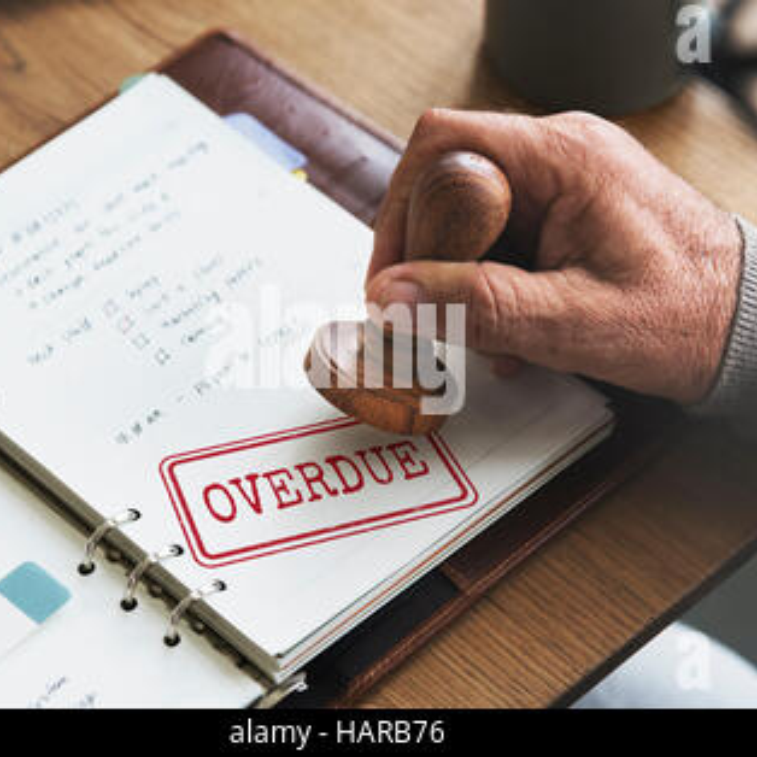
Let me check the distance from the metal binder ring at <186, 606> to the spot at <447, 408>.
around 9.8 cm
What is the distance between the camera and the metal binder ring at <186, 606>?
around 55.6 cm
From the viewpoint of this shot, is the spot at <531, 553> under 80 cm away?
yes
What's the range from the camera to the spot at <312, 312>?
around 61.8 cm
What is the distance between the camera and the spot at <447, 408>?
around 59.4 cm
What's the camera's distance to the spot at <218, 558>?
around 56.4 cm
